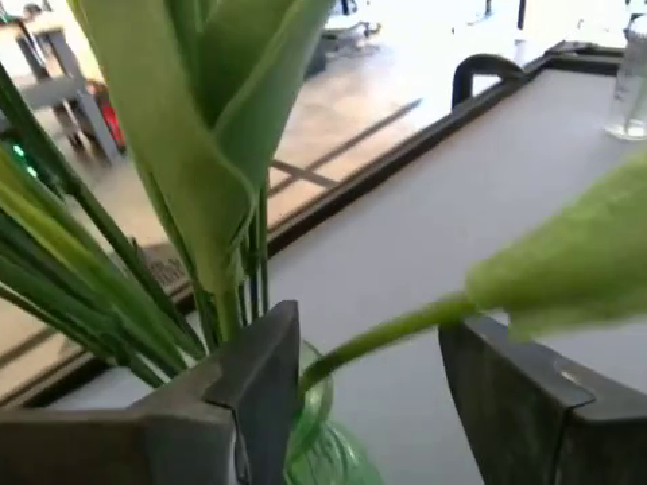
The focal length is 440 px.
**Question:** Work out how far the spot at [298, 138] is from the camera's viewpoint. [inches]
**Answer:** 103.4 in

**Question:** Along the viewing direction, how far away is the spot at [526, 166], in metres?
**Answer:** 0.458 m

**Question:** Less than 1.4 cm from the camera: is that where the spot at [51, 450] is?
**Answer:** No

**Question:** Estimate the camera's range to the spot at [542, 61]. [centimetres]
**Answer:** 66.8 cm

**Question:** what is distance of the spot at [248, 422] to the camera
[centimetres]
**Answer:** 6.4 cm

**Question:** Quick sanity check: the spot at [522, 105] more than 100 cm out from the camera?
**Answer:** No

